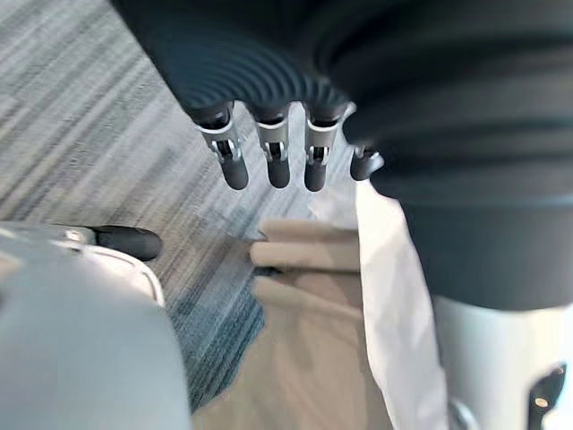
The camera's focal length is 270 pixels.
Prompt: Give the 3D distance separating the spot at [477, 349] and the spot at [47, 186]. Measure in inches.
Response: Roughly 25.1 inches

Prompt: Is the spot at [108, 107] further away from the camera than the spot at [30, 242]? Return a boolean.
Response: True

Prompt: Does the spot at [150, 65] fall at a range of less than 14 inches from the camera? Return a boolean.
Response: False

